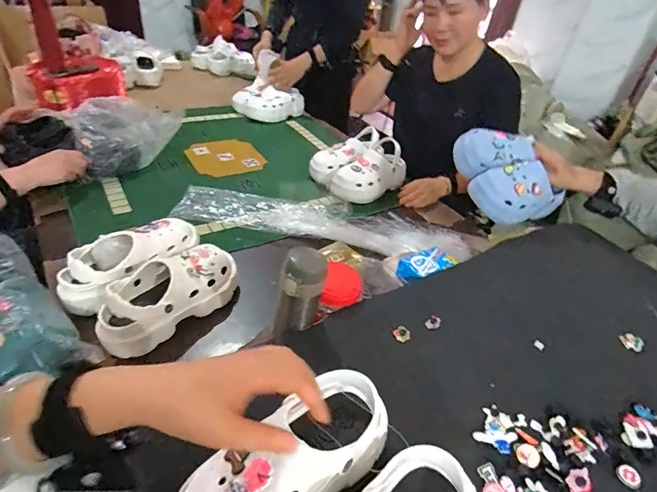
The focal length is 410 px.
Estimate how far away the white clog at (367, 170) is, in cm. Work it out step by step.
Opposite edges: (331, 193), (400, 146)
Physical size ≈ 23.5 cm
Size in the image = √((400 - 331)² + (193 - 146)²) = 83 px
Distance = focal length · physical size / size in the image = 410 · 23.5 / 83 = 116.1 cm
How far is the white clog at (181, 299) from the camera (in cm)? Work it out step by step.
Opposite edges: (97, 337), (232, 256)
Physical size ≈ 27.7 cm
Size in the image = √((232 - 97)² + (337 - 256)²) = 157 px
Distance = focal length · physical size / size in the image = 410 · 27.7 / 157 = 72.3 cm
